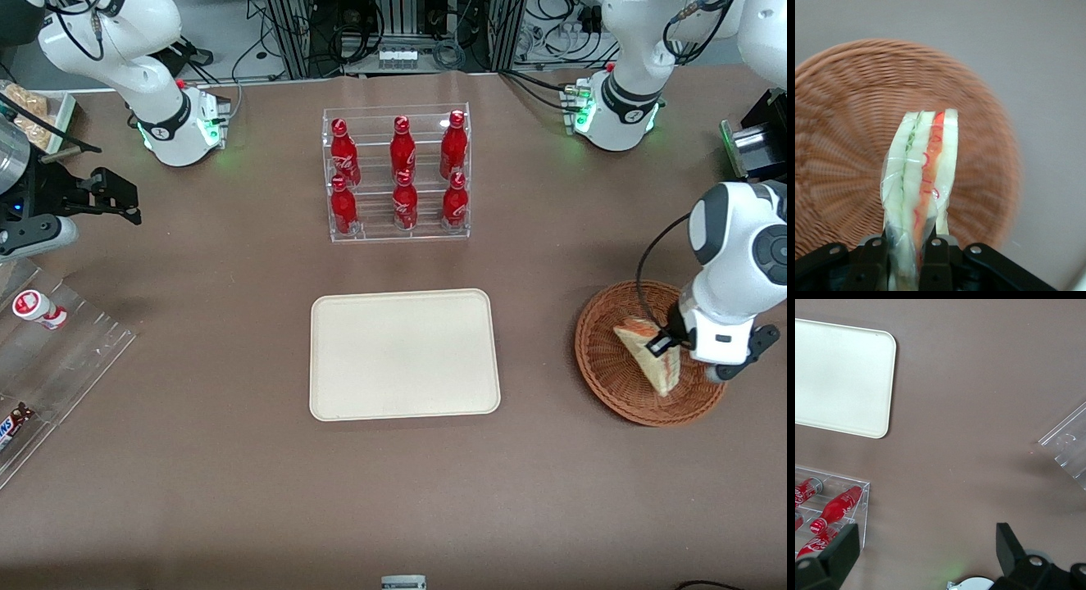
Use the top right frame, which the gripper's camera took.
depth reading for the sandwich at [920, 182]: 5.5in
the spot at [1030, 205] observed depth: 12.3in
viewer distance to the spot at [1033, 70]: 11.5in
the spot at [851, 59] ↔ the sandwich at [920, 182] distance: 6.8in
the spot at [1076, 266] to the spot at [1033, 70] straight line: 10.6in
